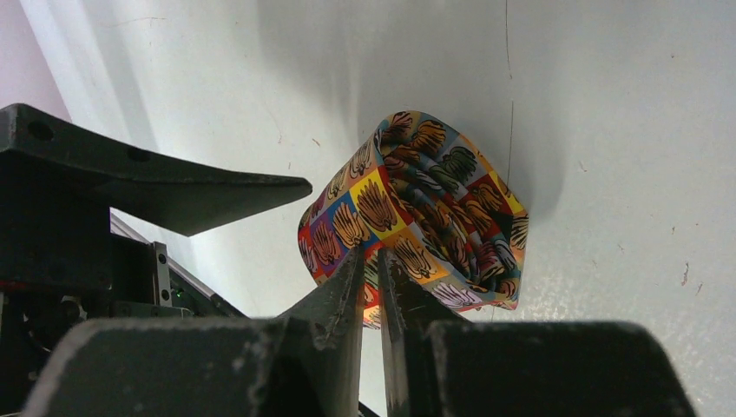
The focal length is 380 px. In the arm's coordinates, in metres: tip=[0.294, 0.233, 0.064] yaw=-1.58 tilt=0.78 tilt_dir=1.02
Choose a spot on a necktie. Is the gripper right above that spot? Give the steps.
Necktie: pixel (417, 199)
Going straight down, the gripper lands at: (369, 253)
Error right in the image ≈ 0.001 m
Error up in the image ≈ 0.012 m
Image right, in the arm's axes = (cos(yaw), sin(yaw)) = (cos(-1.58), sin(-1.58)) = (-0.009, -1.000)
Image up, in the arm's axes = (-sin(yaw), cos(yaw)) = (1.000, -0.009)
Move = error right * image right + error up * image up = 0.001 * (-0.009, -1.000) + 0.012 * (1.000, -0.009) = (0.012, -0.001) m
Target = tip + move = (0.294, 0.233) + (0.012, -0.001) = (0.306, 0.232) m
Distance to move = sqrt(0.012^2 + (-0.001)^2) = 0.012 m
Lined up (within 0.02 m)? 0.012 < 0.02, so yes
